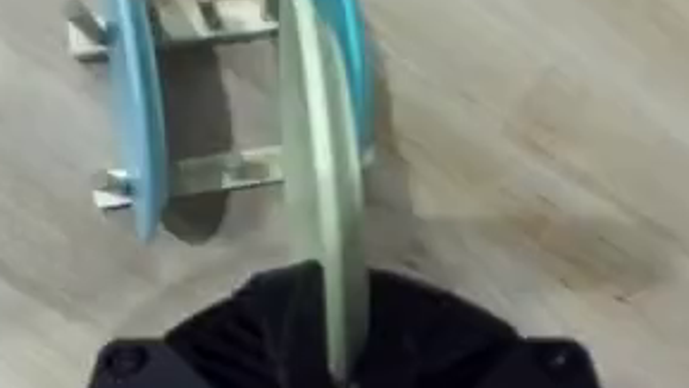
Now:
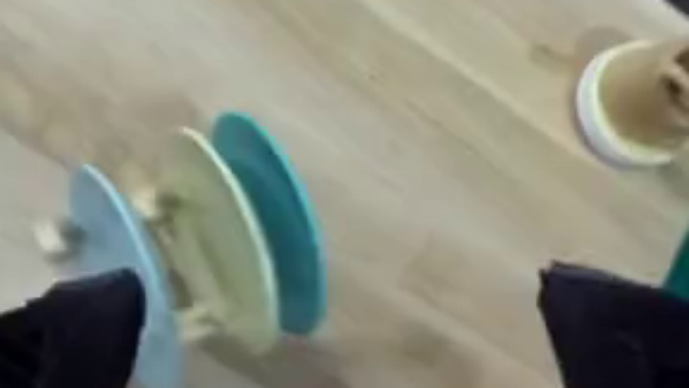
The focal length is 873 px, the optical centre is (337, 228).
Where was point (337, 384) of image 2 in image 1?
[418, 246]
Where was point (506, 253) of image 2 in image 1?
[648, 96]
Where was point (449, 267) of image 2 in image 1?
[570, 112]
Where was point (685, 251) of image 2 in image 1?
out of view
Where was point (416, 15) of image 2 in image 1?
out of view
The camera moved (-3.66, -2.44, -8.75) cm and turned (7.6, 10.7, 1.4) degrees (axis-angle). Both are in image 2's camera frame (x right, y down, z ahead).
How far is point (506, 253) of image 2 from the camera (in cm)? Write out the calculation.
Same point in image 1: (648, 96)
Lens distortion: small
Corrected for the turn = (648, 96) rotated by (-7.6, -10.7, -1.4) degrees = (470, 211)
Disparity in y = 211 - 253 = -42 px
Pixels from centre = 211 - 228 = -17 px
Depth = (focal length * move down - pixels from centre * move ahead) / disparity = (873 * (-2.44) - (-17) * (-8.75)) / (-42) = (-2130.12 - 148.75) / (-42) = -2278.87 / (-42) = 54.3 cm
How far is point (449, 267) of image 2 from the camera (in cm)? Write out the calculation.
Same point in image 1: (570, 112)
Lens distortion: small
Corrected for the turn = (570, 112) rotated by (-7.6, -10.7, -1.4) degrees = (399, 227)
Disparity in x = 399 - 449 = -50 px
Pixels from centre = 399 - 337 = 62 px
Depth = (focal length * move right - pixels from centre * move ahead) / disparity = (873 * (-3.66) - 62 * (-8.75)) / (-50) = (-3195.18 - (-542.5)) / (-50) = -2652.68 / (-50) = 53.1 cm
